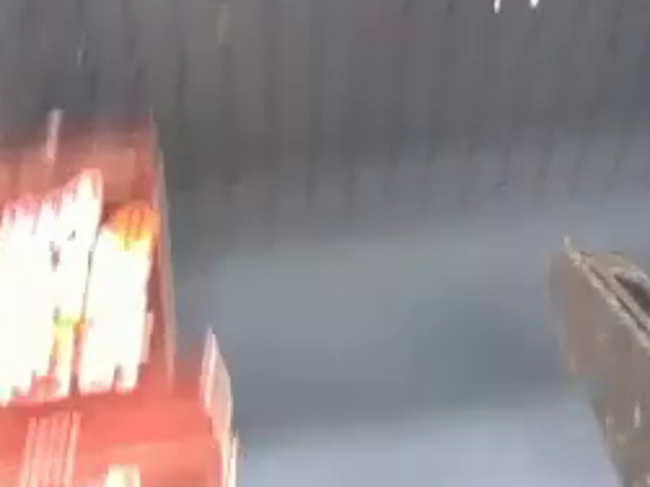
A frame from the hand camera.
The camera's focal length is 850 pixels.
nearer the camera, the surface at 249,389 or the surface at 283,247:
The surface at 249,389.
closer: the surface at 503,195 or the surface at 583,449:
The surface at 583,449.
the surface at 410,309 camera depth:
48.9 centimeters.
